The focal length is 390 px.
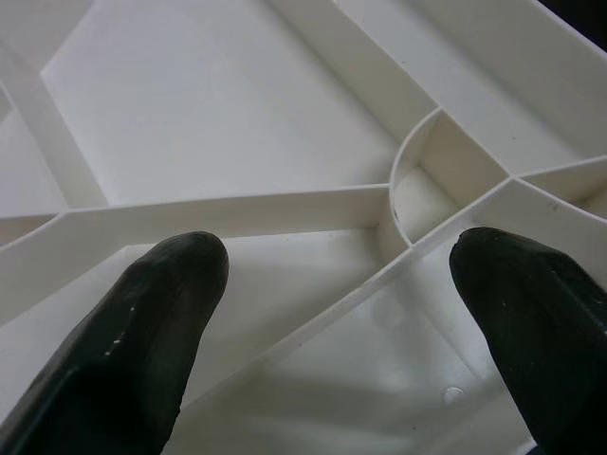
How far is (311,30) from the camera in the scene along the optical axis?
166mm

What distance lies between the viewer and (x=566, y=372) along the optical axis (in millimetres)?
60

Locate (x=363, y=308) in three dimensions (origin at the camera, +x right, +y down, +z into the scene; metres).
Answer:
(0.017, 0.029, 0.126)

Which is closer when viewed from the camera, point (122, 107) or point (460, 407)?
point (460, 407)

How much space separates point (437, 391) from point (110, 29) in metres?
0.201

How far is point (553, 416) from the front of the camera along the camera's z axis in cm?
6.4

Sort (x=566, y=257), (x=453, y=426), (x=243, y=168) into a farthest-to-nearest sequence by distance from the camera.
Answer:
(x=243, y=168) → (x=453, y=426) → (x=566, y=257)

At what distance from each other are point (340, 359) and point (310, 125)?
3.49 inches

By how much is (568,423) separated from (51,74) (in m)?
0.216

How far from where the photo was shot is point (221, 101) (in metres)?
0.161

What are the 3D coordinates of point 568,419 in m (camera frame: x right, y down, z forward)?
(0.041, 0.031, 0.061)

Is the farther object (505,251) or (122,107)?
(122,107)

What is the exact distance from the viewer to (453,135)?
0.133m

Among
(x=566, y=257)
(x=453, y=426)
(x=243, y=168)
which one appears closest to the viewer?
(x=566, y=257)

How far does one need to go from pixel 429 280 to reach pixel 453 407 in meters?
0.039

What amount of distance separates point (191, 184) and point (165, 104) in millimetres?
41

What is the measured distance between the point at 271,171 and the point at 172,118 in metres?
0.050

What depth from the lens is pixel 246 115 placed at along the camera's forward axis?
15.8 centimetres

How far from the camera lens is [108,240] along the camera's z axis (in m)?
0.131

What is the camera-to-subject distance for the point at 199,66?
168 millimetres

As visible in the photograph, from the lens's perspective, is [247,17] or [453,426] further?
[247,17]

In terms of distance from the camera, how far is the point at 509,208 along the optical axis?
12.5 centimetres

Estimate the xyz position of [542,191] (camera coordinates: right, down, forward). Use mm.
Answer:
(70, -9, 116)
